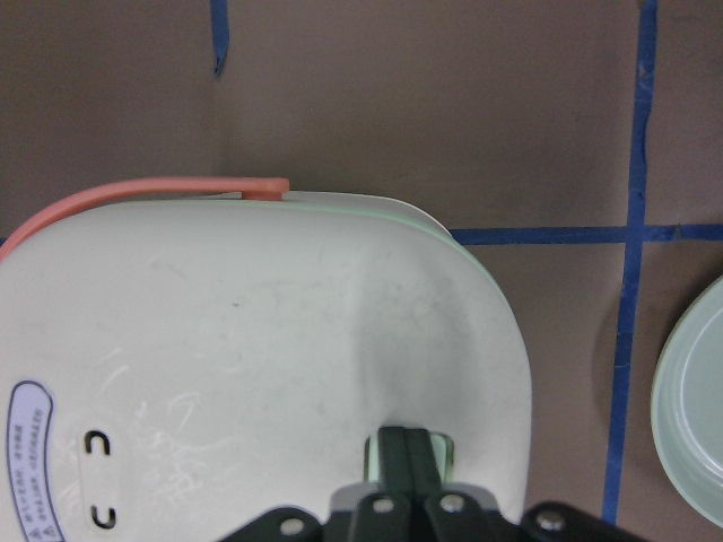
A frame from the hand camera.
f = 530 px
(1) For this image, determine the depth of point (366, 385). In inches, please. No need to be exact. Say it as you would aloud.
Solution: six inches
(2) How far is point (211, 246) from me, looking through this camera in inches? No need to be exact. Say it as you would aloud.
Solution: six inches
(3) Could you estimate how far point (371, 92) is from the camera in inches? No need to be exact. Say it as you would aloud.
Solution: twelve inches
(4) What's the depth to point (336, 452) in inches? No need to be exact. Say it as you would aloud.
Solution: six inches
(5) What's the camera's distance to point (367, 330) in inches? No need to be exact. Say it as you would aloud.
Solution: six inches
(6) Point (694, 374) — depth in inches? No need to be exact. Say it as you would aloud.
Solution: thirteen inches
